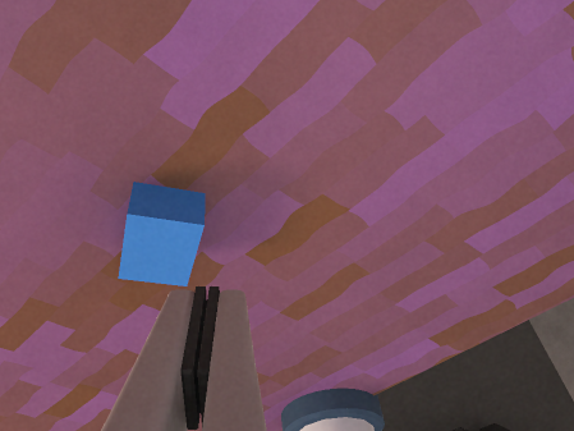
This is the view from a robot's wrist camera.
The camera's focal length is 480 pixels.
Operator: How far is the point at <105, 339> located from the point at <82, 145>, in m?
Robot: The distance is about 0.17 m.
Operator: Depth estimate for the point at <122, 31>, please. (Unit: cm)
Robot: Its depth is about 18 cm.
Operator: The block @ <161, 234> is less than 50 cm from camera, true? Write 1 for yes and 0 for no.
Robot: 1
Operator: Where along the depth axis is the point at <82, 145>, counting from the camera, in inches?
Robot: 9 in from the camera.
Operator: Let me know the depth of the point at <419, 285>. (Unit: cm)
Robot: About 32 cm.
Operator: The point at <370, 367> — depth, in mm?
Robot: 396 mm from the camera.
